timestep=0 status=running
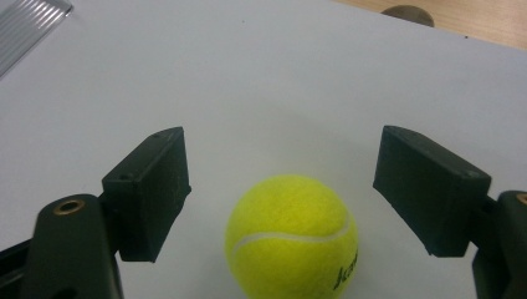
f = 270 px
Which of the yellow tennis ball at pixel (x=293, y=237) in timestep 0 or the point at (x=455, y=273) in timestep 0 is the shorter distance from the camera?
the yellow tennis ball at pixel (x=293, y=237) in timestep 0

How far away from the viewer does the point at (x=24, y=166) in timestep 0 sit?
9.3 inches

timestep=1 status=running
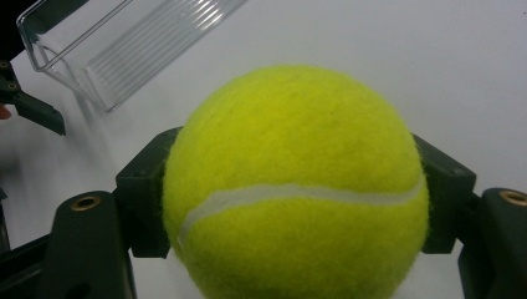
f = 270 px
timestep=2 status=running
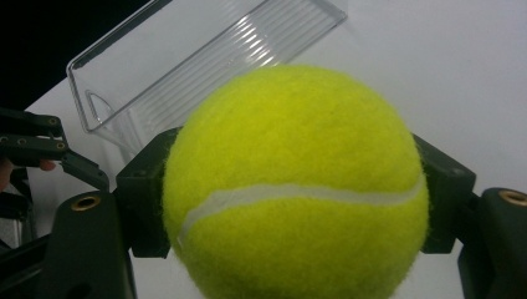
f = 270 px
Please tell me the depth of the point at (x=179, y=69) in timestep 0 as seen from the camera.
9.7 inches

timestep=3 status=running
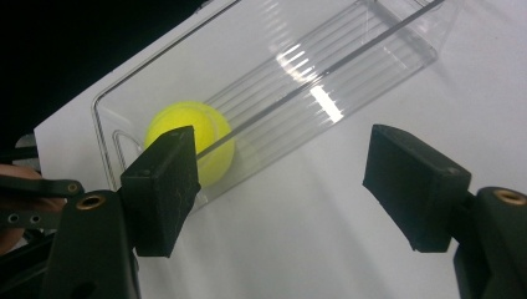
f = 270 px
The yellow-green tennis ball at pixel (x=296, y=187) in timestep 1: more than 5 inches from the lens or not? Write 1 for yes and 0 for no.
0

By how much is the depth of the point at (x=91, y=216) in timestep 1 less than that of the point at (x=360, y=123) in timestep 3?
6.0 inches

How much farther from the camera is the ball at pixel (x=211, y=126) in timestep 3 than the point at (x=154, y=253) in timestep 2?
4.5 inches

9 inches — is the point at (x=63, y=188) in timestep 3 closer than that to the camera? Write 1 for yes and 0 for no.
1

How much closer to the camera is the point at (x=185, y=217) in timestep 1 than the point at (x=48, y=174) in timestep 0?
6.5 inches

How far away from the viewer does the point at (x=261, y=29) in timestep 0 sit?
9.7 inches

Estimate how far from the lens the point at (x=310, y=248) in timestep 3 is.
7.7 inches

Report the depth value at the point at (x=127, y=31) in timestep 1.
12.9 inches

